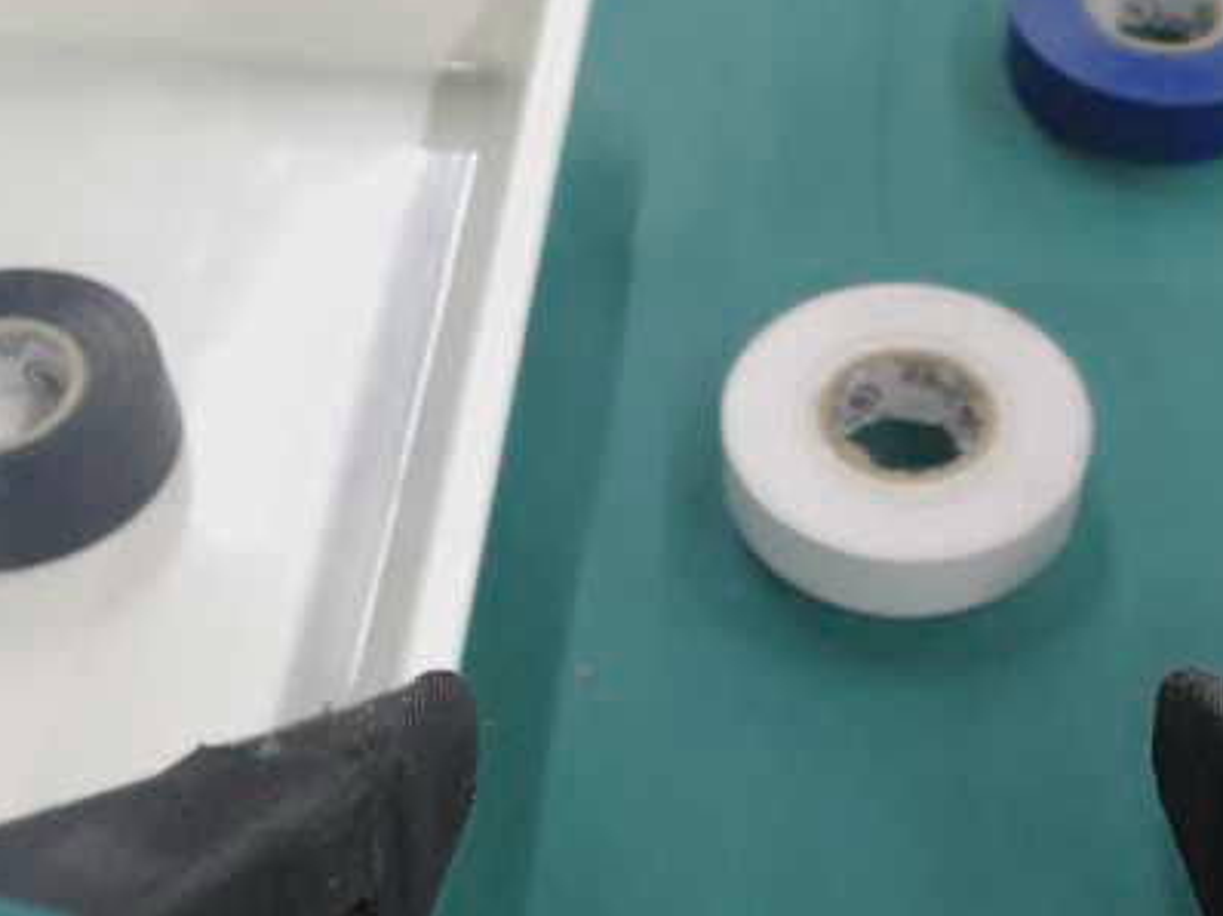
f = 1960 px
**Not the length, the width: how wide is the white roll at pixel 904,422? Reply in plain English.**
Roughly 7.3cm.

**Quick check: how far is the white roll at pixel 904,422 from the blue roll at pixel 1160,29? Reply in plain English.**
Roughly 14.4cm in a straight line.

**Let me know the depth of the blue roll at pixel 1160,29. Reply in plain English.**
The depth is 48.9cm.

